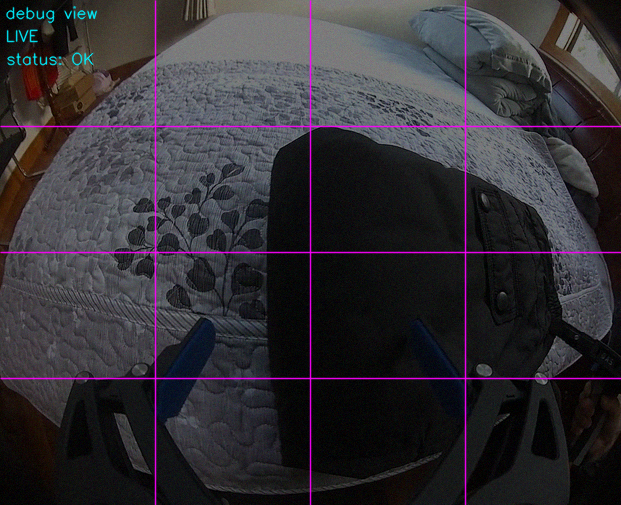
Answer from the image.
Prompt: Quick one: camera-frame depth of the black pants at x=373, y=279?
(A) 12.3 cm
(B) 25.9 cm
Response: A

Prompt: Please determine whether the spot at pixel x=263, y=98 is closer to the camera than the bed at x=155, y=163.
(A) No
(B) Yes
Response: A

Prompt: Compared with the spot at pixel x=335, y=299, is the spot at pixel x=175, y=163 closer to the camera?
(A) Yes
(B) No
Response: B

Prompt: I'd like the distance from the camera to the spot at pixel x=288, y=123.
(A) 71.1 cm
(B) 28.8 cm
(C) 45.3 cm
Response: B

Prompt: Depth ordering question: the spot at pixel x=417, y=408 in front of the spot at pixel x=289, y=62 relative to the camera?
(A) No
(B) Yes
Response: B

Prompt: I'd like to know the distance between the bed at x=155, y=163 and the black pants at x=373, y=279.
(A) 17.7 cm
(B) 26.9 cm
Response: B

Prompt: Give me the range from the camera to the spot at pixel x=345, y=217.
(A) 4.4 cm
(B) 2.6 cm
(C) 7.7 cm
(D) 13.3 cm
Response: D

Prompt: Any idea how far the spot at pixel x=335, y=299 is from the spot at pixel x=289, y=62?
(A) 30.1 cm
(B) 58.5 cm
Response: B

